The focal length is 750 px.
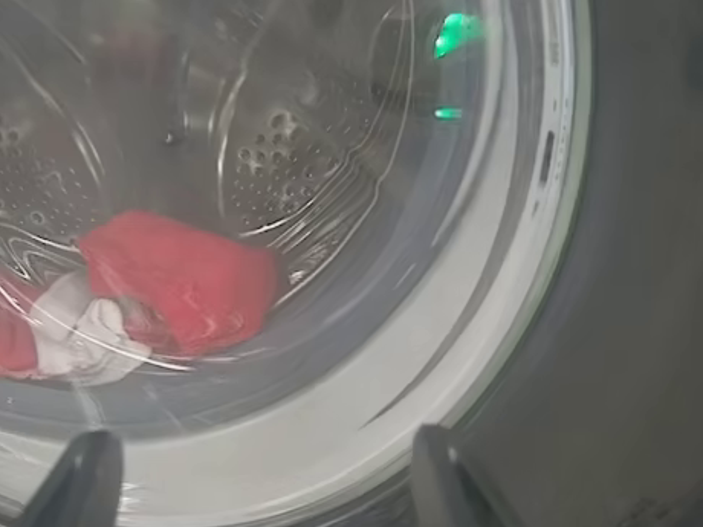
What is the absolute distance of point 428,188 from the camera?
33.1cm

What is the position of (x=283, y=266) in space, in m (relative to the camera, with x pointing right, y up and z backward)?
(-0.034, -0.002, -0.372)

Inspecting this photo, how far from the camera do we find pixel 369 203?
0.35 metres

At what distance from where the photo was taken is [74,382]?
34.2cm

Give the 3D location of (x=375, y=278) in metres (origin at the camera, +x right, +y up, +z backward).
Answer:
(0.011, -0.008, -0.348)

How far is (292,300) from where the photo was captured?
369 mm

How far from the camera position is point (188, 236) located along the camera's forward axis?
1.232ft

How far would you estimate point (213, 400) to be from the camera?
1.173 feet

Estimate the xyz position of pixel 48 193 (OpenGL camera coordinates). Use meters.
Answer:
(-0.148, 0.035, -0.355)

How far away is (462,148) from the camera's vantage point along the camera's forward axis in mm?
319

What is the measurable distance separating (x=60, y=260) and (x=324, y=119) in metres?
0.15

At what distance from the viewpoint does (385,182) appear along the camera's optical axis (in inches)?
13.44

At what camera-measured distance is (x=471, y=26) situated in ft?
0.96
